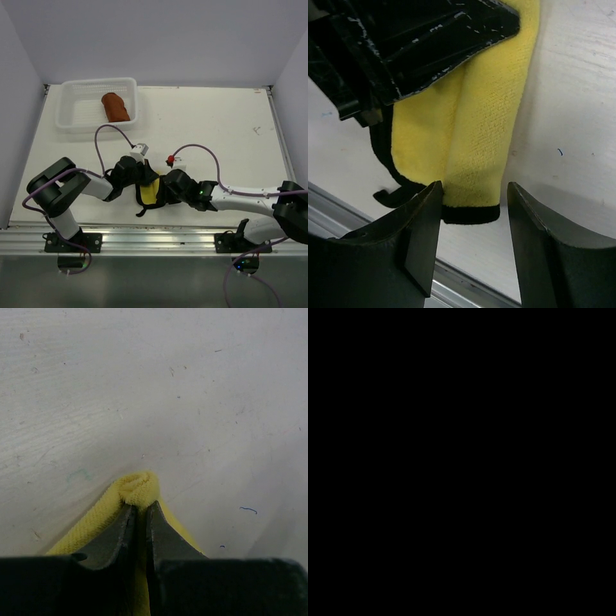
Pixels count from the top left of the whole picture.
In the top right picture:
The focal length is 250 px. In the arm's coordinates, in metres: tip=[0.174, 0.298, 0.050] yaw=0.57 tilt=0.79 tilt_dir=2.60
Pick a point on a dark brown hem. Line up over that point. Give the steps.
Dark brown hem: pixel (472, 215)
Going straight down, the gripper lands at: (478, 185)
Offset right in the image ≈ -0.003 m
Offset up in the image ≈ -0.018 m
Image right, in the arm's axes = (cos(yaw), sin(yaw)) = (cos(0.57), sin(0.57)) = (0.842, 0.540)
Image up, in the arm's axes = (-sin(yaw), cos(yaw)) = (-0.540, 0.842)
Move = offset right * image right + offset up * image up = -0.003 * (0.842, 0.540) + (-0.018) * (-0.540, 0.842) = (0.007, -0.017) m
Target = tip + move = (0.174, 0.298) + (0.007, -0.017) = (0.181, 0.281) m
Length of the move = sqrt(0.007^2 + (-0.017)^2) = 0.018 m
Lined up before moving (within 0.02 m)? 0.018 < 0.02, so yes
